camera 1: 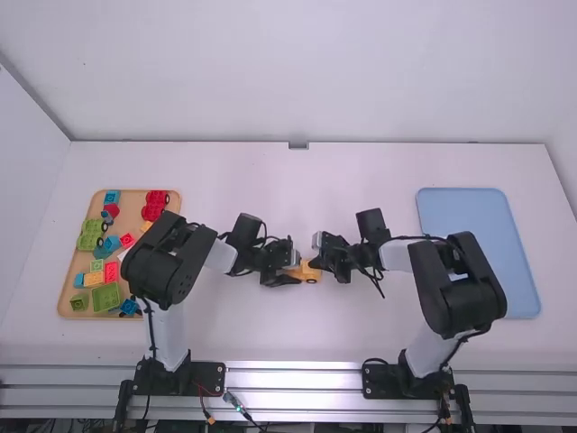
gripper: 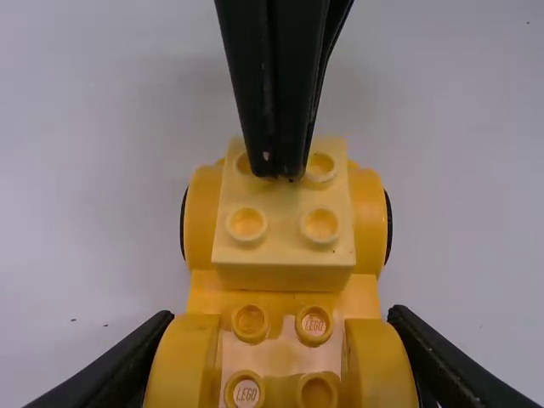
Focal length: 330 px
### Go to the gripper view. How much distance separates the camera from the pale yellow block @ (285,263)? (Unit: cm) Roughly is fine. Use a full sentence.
The pale yellow block @ (285,263) lies at roughly 7 centimetres from the camera.

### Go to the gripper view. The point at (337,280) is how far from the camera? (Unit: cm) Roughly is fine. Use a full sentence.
The point at (337,280) has a depth from the camera of 8 centimetres.

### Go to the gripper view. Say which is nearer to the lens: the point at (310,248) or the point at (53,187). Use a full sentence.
Of the point at (310,248) and the point at (53,187), the shallower in depth is the point at (310,248).

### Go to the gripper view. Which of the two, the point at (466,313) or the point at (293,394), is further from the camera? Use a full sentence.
Of the point at (466,313) and the point at (293,394), the one sitting further away is the point at (466,313).

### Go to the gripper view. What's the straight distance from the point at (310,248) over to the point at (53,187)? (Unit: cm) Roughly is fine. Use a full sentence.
Taking depth into account, the point at (310,248) and the point at (53,187) are 12 centimetres apart.

